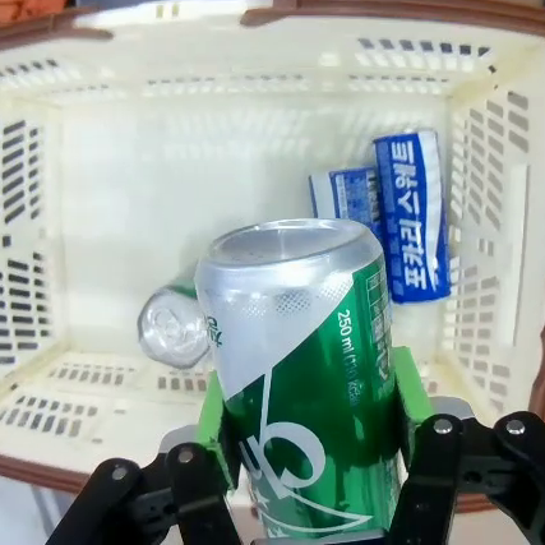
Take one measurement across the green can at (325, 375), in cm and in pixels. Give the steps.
Physical span ≈ 4.6 cm
Edge pixels: (223, 389), (392, 366)
Apparent span = sqrt((392 - 223)^2 + (389 - 366)^2) = 171 px
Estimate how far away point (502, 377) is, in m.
0.25
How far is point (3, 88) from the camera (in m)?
0.29
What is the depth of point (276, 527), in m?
0.12
